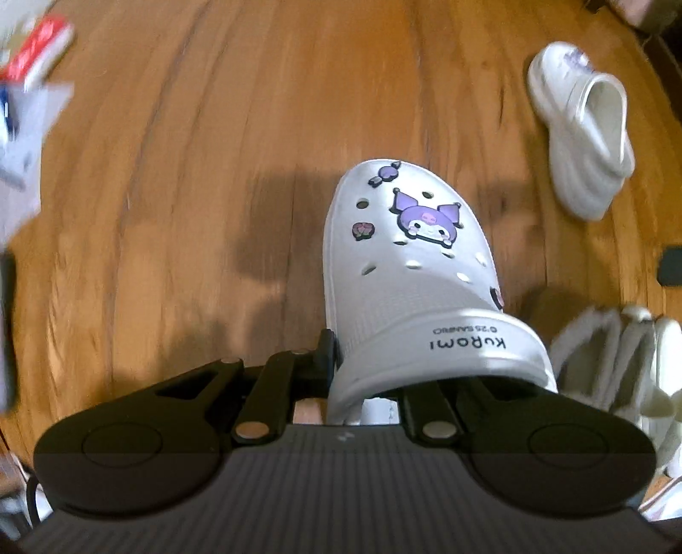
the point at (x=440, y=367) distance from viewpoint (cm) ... 7.9
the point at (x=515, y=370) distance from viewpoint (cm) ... 7.8
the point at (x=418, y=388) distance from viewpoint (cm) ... 7.8
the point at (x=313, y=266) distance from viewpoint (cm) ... 29.2
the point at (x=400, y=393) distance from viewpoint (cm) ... 7.8
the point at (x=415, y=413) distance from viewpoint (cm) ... 6.8
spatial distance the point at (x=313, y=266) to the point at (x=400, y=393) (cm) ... 22.1
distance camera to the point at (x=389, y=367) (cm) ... 8.3
